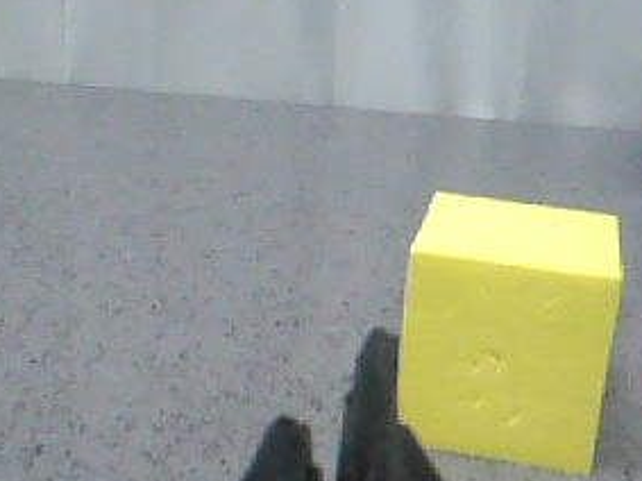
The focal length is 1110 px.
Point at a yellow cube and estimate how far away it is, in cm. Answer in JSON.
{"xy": [513, 289], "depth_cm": 31.5}
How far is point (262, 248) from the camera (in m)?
0.49
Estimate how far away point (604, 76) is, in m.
0.75
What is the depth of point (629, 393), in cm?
38.0
